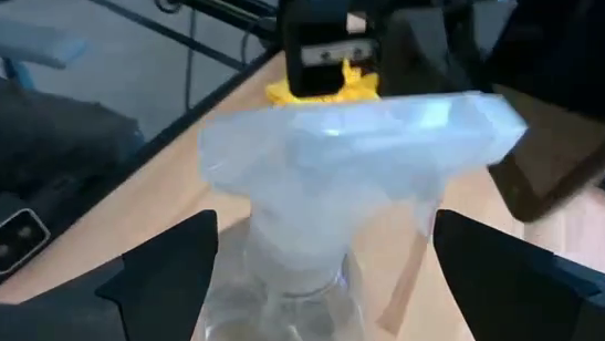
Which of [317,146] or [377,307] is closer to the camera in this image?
[317,146]

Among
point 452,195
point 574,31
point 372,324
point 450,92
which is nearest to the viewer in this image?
point 574,31

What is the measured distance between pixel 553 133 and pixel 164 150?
356 millimetres

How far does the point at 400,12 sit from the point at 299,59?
0.064 meters

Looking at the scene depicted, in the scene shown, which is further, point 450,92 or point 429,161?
point 450,92

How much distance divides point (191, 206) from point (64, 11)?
2.096 m

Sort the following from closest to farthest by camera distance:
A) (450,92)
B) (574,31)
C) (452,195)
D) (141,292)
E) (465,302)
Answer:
(141,292), (465,302), (574,31), (450,92), (452,195)

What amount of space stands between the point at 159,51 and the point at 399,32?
1.801m

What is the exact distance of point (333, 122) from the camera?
0.073m

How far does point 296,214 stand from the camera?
0.310 feet

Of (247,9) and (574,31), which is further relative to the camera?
(247,9)

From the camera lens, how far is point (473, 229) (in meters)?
0.090

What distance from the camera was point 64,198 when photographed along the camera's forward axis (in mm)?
324

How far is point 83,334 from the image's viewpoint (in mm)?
50

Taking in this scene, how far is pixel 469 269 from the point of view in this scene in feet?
0.291

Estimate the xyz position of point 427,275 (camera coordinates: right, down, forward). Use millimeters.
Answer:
(119, 99, 343)

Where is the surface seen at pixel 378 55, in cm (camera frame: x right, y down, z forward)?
(4.7, -7.1, 22.2)

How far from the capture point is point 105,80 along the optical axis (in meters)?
1.568

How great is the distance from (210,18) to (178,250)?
22.90 inches

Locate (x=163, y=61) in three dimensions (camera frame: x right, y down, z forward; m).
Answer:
(-0.665, -0.521, 1.711)

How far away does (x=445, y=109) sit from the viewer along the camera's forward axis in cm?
8.0

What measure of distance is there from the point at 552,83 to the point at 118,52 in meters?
1.929

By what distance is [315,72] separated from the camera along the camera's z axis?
0.745 ft
